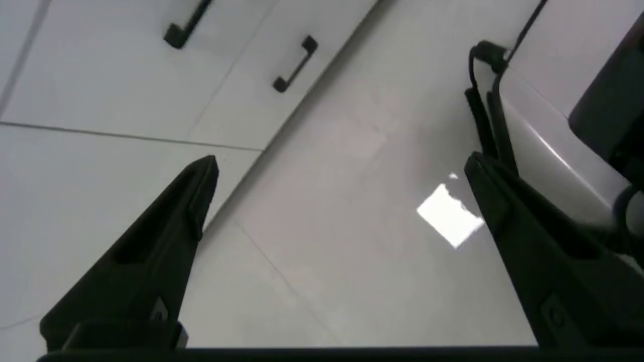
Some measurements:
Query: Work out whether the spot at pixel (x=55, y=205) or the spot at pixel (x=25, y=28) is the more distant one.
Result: The spot at pixel (x=55, y=205)
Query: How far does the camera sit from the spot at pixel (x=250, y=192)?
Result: 0.826 metres
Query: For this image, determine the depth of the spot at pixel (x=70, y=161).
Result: 0.372 metres
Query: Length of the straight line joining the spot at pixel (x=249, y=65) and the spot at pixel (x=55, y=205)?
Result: 0.300 metres
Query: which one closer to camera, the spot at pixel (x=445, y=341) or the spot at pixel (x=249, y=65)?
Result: The spot at pixel (x=249, y=65)
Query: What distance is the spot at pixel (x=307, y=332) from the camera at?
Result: 0.781 metres
